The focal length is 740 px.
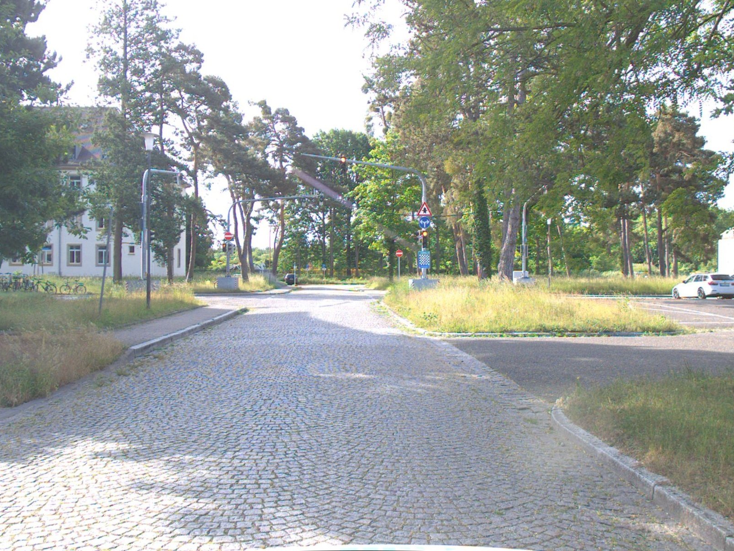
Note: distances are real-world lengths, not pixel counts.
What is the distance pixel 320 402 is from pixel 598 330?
1230 cm

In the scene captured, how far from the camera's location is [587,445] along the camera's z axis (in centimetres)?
691

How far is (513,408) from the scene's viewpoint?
893cm

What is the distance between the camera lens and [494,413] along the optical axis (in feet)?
27.5

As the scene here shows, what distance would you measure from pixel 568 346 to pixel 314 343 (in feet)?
17.2

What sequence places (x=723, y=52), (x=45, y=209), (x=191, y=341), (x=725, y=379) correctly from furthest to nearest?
(x=191, y=341) → (x=45, y=209) → (x=725, y=379) → (x=723, y=52)

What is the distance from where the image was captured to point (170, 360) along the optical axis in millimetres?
13038

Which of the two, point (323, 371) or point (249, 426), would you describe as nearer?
point (249, 426)

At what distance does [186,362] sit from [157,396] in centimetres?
325

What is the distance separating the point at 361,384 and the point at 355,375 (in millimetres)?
795

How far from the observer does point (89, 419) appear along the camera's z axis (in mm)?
8018

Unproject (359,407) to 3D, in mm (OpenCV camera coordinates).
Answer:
(-80, 1428, 8455)

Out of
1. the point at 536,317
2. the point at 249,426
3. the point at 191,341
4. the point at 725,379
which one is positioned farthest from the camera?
the point at 536,317

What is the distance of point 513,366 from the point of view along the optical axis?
40.6 feet

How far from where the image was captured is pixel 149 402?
904 cm

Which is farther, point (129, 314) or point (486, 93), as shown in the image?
point (129, 314)

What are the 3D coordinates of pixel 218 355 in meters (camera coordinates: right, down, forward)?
(-2.75, 1.41, 13.73)

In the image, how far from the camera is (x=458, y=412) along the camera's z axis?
27.4ft

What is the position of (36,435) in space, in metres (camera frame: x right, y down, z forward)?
(-3.22, 1.49, 7.20)

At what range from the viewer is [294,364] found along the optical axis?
12.1 metres

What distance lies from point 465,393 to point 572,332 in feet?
32.6

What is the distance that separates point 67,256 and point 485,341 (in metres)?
69.2

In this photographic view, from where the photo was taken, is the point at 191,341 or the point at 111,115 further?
the point at 111,115
